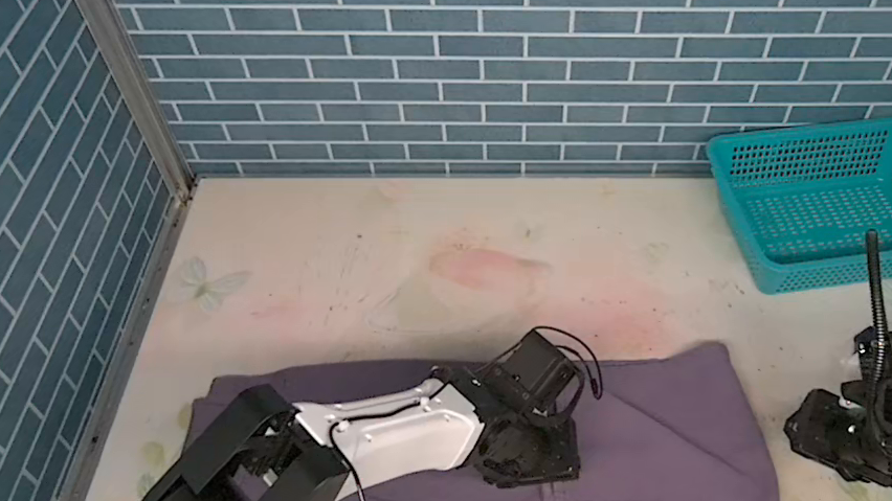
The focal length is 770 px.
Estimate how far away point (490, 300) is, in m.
1.093
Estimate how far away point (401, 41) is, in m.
1.069
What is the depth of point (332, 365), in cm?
102.4
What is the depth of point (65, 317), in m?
0.965
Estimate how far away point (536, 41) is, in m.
1.070
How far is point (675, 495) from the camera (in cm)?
88.9
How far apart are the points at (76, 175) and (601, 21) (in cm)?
71.5
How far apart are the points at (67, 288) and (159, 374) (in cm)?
15.6
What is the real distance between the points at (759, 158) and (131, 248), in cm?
94.9
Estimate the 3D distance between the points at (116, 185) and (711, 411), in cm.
87.6
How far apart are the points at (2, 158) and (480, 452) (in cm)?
62.3
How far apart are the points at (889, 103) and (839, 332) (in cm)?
36.9
